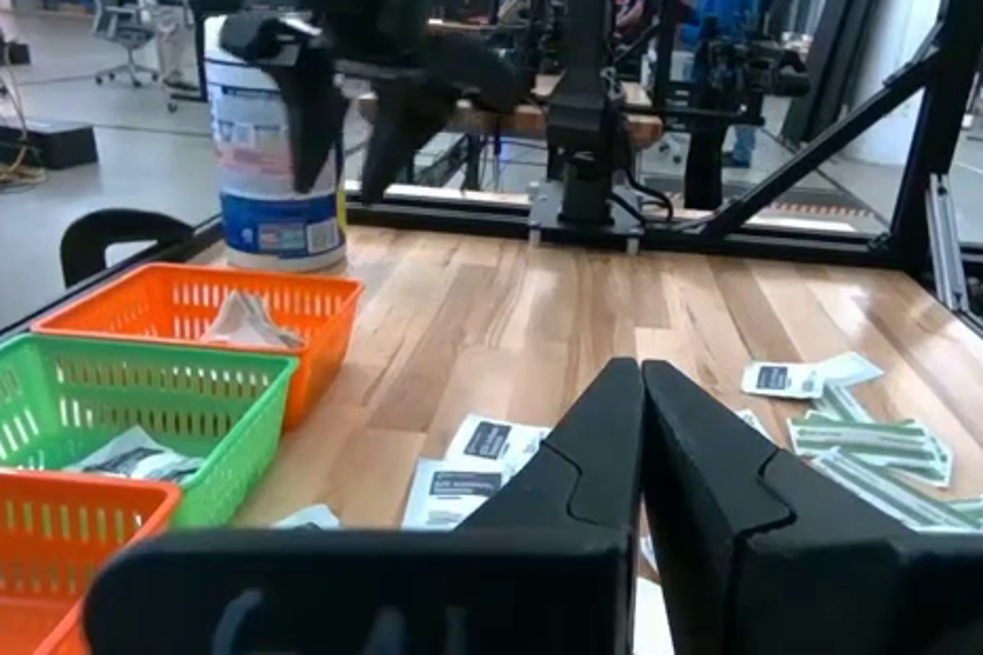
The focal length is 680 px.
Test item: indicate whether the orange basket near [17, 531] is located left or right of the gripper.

Left.

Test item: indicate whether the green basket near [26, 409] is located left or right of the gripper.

Left.

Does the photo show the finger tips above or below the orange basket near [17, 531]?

Above.

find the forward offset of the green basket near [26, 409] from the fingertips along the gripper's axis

About 21.6 cm.

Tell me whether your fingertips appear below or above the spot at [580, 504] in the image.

Above.

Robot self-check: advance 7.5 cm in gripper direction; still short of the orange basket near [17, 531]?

Yes.

